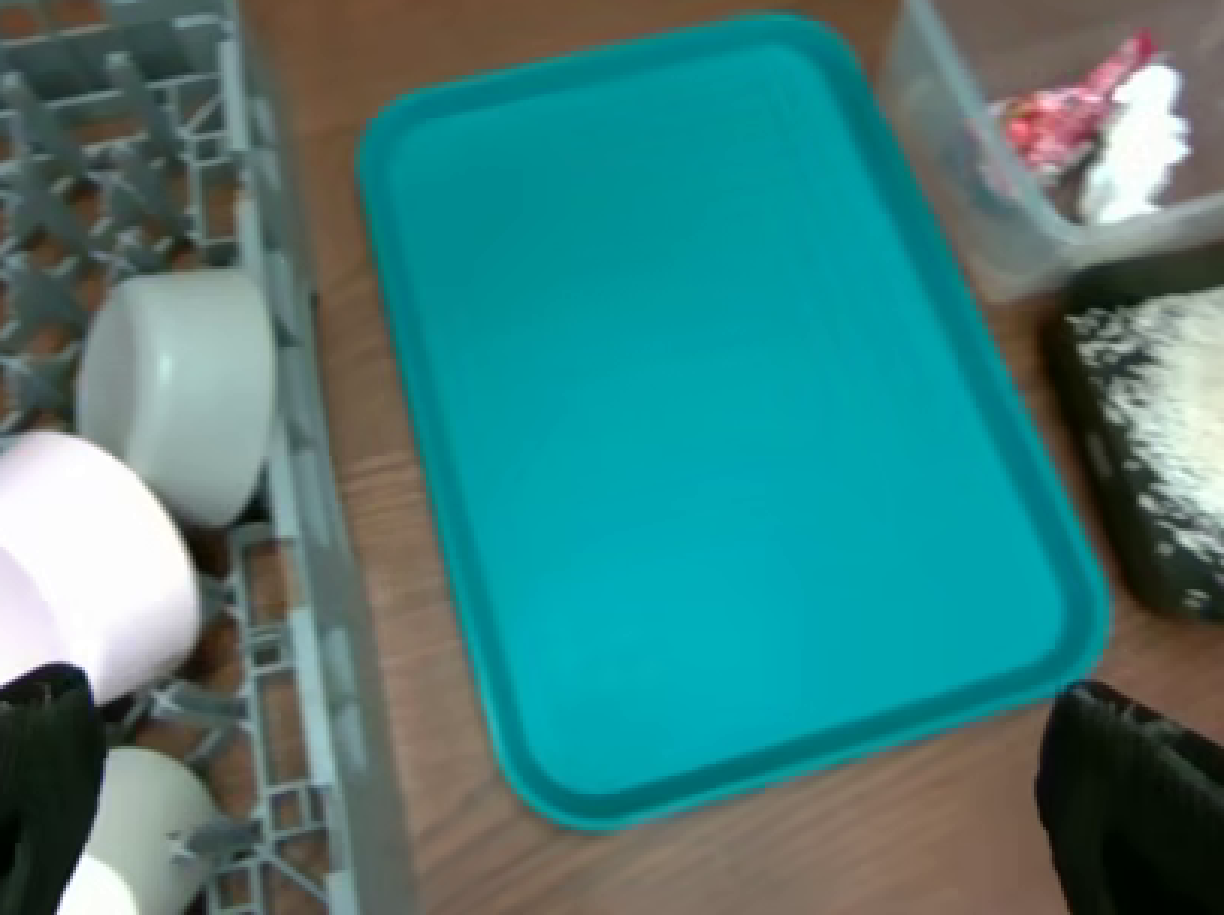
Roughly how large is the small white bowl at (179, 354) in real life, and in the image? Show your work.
Physical size ≈ 10.0 cm
Opposite edges: (176, 273), (176, 514)
Size in pixels = 514 - 273 = 241 px
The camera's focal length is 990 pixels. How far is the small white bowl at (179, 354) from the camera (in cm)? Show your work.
Distance = focal length * physical size / size in pixels = 990 * 10.0 / 241 = 41.1 cm
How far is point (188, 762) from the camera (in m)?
0.431
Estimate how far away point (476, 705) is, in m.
0.462
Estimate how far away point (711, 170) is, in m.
0.568
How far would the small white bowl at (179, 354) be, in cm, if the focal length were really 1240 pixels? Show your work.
Distance = focal length * physical size / size in pixels = 1240 * 10.0 / 241 = 51.5 cm
